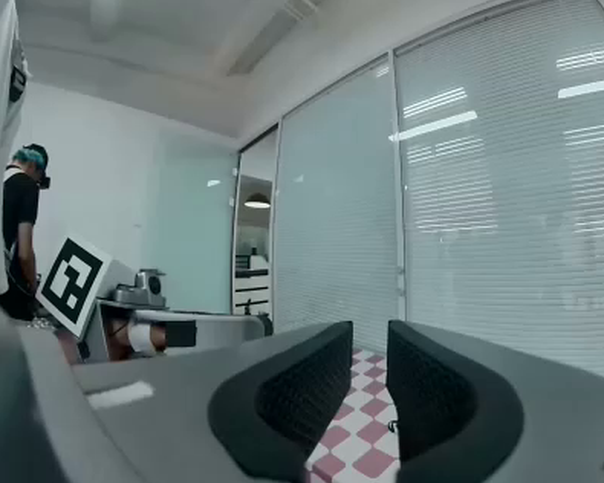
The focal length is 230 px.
Input: Could you tell me how far apart the point at (x=401, y=98) and the point at (x=277, y=11) really are (metres)? Digits only.
Output: 2.05
Input: Could you tell me how far apart the point at (x=250, y=300) and the point at (x=243, y=187) really are (metres)? Digits only.
Output: 1.38
Input: Could you tell me how far apart the point at (x=496, y=280) and the point at (x=178, y=121) really are (metres)? Digits only.
Output: 3.33
Input: Guess how far the point at (x=178, y=121) is from the lens. (Unit: metres) Digits only.
Output: 2.57
Input: I'd like the distance from the camera to the point at (x=401, y=98). (Unit: metres) Digits only.
Output: 0.99
Input: Please tell me the depth of the point at (x=250, y=300) as seen from the camera. (Unit: metres) Digits only.
Output: 2.99
